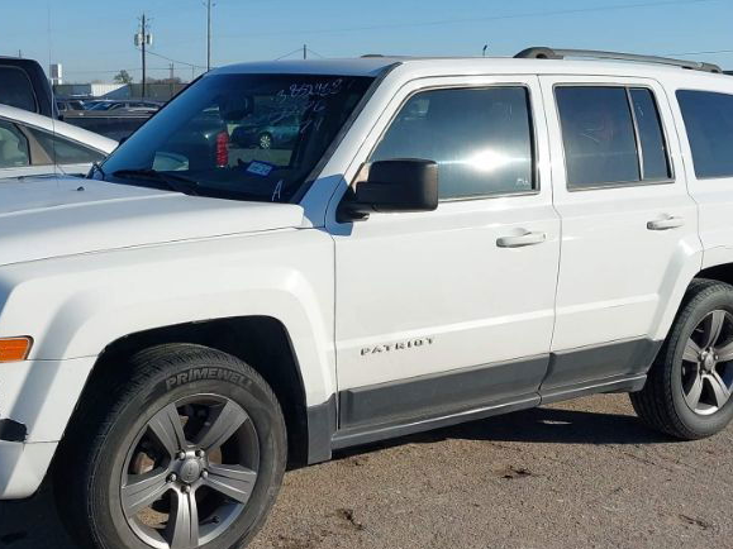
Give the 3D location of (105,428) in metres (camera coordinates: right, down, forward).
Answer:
(-0.85, 0.50, 3.57)

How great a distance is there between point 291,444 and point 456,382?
78 centimetres

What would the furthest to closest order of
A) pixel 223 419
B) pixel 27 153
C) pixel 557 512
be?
pixel 27 153, pixel 557 512, pixel 223 419

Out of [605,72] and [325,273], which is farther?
[605,72]

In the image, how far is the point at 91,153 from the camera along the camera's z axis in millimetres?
7693

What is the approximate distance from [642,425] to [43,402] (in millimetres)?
3565

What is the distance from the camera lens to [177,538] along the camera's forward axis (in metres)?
3.86

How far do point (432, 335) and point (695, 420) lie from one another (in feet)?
6.36

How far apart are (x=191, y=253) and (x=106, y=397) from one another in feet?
1.89

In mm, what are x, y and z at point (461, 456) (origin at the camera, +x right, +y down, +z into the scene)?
(461, 888, 5415)

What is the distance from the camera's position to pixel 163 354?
3.77 m

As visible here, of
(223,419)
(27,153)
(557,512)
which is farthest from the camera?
(27,153)

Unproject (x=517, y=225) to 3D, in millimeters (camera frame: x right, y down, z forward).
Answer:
(634, -206, 4701)

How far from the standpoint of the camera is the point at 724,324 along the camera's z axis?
19.2ft

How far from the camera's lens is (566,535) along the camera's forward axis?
452 centimetres

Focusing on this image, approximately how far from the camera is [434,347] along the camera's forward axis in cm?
451

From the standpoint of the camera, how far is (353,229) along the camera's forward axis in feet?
13.8

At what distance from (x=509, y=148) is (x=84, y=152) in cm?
389

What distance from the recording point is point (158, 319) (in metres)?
3.70

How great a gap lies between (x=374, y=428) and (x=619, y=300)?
1461 millimetres

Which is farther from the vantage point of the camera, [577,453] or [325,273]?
[577,453]

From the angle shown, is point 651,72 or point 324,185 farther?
point 651,72

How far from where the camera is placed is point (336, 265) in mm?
4156
